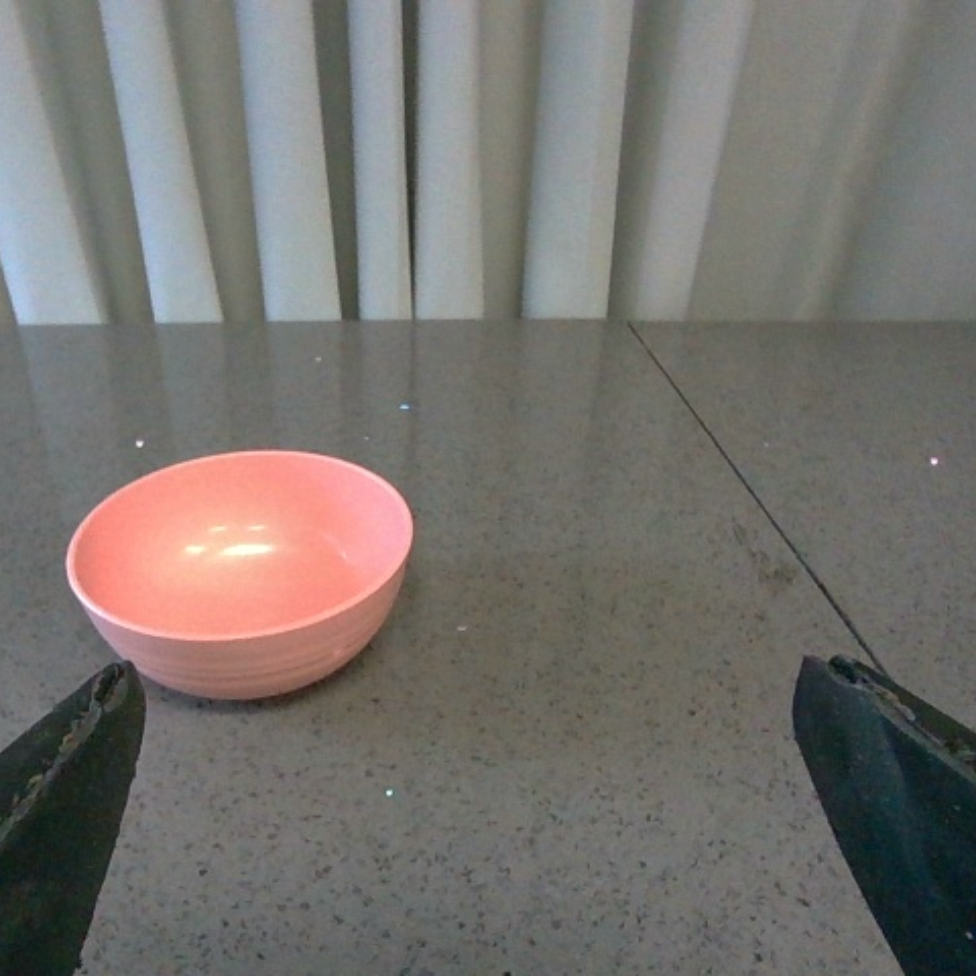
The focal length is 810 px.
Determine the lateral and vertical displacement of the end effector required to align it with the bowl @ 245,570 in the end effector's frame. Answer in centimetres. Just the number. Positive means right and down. [-7.4, 15.9]
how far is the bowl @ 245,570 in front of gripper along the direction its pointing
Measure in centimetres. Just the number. 24.8
